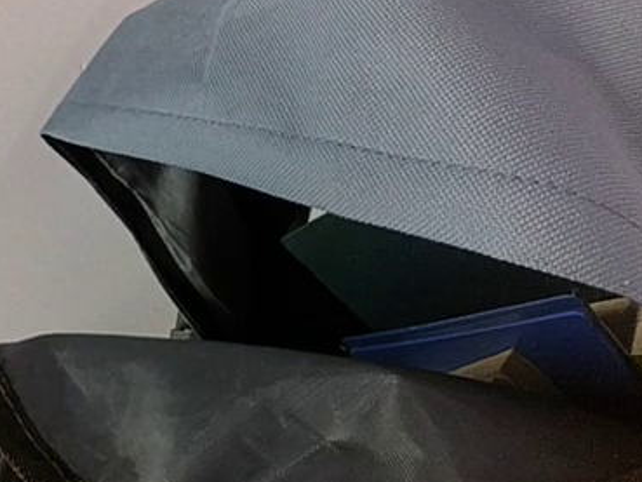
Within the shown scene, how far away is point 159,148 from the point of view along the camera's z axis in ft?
0.592

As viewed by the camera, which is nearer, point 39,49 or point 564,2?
point 564,2

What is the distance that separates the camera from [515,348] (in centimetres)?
20.5

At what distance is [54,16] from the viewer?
63.5 centimetres

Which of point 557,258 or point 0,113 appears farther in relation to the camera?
point 0,113

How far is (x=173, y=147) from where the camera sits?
0.178 meters

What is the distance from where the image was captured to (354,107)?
14.7 cm

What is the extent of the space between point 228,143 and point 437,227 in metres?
0.067

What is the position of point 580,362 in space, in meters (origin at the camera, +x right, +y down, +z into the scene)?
(0.091, 0.041, 0.192)

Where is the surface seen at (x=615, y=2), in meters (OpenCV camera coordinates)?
(0.086, -0.068, 0.151)

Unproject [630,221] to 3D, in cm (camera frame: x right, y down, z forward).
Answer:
(7.1, -0.5, 12.6)

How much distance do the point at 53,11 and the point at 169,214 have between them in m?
0.504

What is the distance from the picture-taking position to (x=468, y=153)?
130 mm

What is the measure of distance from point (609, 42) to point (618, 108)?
0.065 feet

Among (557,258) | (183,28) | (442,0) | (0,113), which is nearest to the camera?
(557,258)

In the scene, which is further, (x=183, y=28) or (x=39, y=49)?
(x=39, y=49)

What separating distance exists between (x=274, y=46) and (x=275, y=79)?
1.0cm

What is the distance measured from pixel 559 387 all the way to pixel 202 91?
15.9 centimetres

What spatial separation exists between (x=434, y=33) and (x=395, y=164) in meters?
0.034

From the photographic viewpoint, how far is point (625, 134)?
0.472 ft

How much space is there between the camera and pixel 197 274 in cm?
29.0

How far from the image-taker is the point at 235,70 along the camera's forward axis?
16.9 cm

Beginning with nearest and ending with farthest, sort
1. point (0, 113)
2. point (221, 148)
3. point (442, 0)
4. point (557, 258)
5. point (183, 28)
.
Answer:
point (557, 258)
point (442, 0)
point (221, 148)
point (183, 28)
point (0, 113)
